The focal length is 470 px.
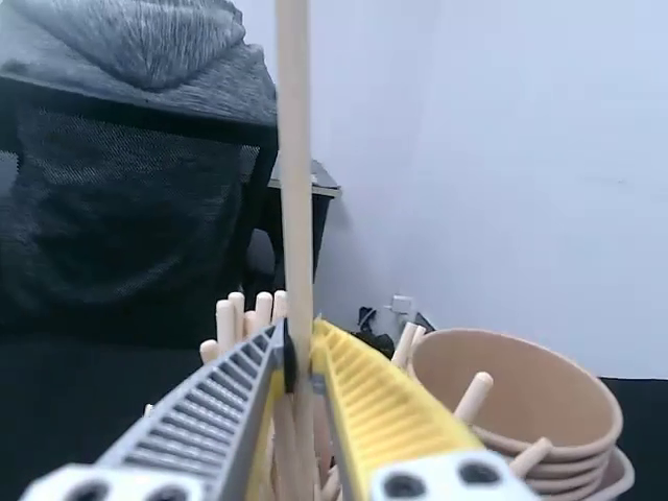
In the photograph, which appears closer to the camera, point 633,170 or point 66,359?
point 66,359

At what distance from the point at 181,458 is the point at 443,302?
1.30m

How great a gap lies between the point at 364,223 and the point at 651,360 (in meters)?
0.99

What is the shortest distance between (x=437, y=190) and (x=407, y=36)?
47.7 cm

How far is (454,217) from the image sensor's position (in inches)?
50.65

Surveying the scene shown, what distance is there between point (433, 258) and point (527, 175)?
41.2 cm

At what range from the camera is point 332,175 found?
160.9 centimetres

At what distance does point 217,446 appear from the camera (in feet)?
0.26

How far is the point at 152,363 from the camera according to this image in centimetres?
38.8

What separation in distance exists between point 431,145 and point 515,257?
0.48 meters

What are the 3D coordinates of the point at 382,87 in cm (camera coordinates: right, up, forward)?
(18.9, 49.4, 148.3)

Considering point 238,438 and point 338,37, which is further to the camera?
point 338,37

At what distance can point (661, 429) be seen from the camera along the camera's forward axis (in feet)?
1.41

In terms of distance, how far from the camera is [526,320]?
1.01 metres

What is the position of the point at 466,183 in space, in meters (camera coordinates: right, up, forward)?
(0.376, 0.162, 1.240)

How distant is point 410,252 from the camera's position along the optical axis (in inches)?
59.01

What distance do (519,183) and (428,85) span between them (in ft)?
1.73

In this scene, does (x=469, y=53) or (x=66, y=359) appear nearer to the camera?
(x=66, y=359)

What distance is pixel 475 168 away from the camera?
1208 millimetres

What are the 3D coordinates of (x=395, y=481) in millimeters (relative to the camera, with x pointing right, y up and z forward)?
(11, -36, 73)

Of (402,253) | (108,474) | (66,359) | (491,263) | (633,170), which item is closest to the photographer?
(108,474)

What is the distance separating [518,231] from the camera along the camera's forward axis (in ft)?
3.44

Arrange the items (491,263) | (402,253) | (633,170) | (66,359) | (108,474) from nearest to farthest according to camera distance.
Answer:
(108,474)
(66,359)
(633,170)
(491,263)
(402,253)
